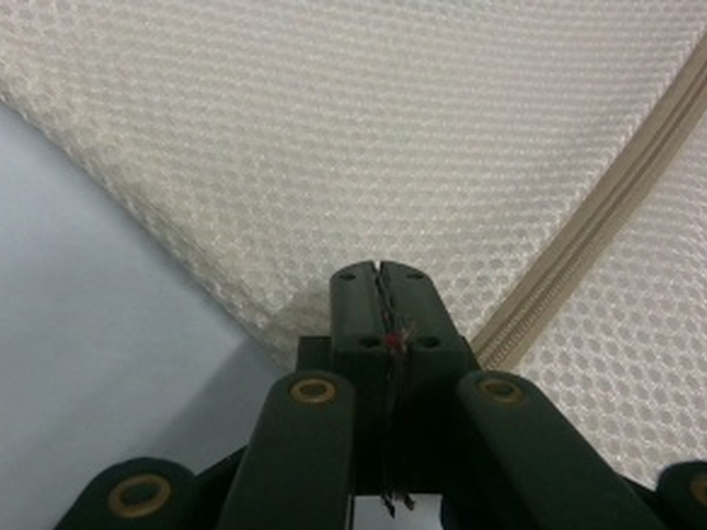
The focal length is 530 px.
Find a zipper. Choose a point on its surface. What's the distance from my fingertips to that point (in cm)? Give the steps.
Where the fingertips would meet: pixel (374, 300), depth ~ 11.2 cm
Zipper: pixel (625, 156), depth ~ 14.5 cm
Ahead = object depth - fingertip depth = 14.5 - 11.2 = 3.3 cm
Right of the fingertips ~ 7.3 cm
Down from the fingertips ~ -3.9 cm
Total distance = sqrt(ahead**2 + right**2 + down**2) = sqrt(3.3**2 + 7.3**2 + (-3.9)**2) = 8.9 cm
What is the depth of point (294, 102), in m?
0.13
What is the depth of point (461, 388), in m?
0.07
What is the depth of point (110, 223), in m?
0.12
